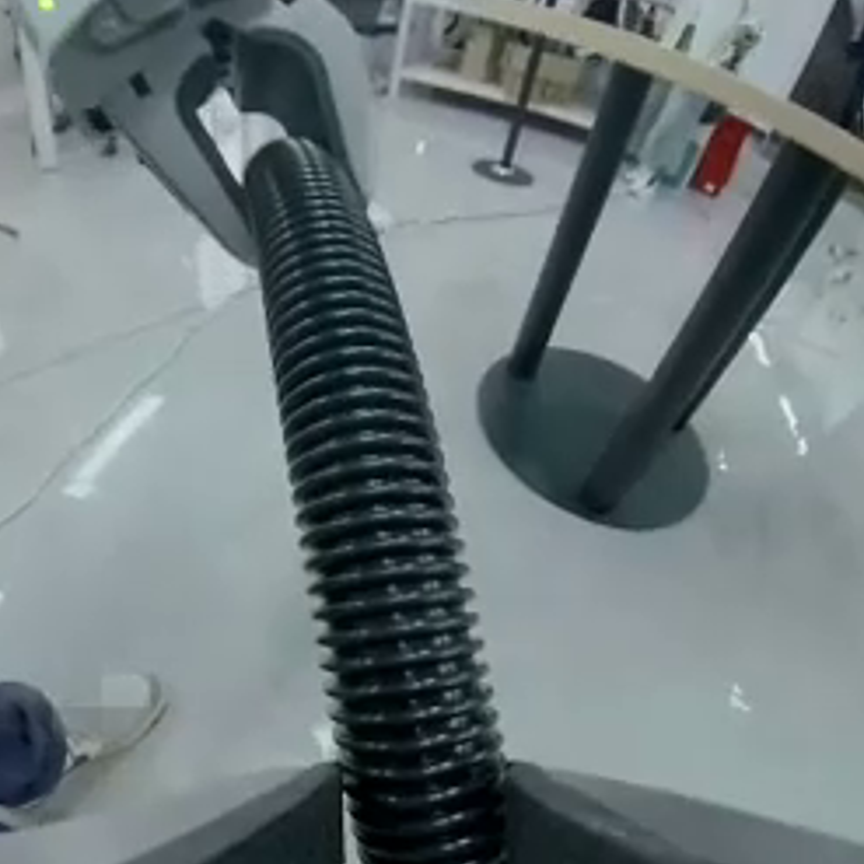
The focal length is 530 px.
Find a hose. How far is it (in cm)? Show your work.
Location: (400, 659)
Edges: (324, 662), (478, 632)
Size in pixels = √((478 - 324)² + (662 - 632)²) = 157 px
Real size ≈ 3.6 cm
Depth = focal length × real size / size in pixels = 530 × 3.6 / 157 = 12.2 cm
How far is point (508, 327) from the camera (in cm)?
136.7
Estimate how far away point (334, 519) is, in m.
0.12
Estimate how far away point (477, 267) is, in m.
1.55
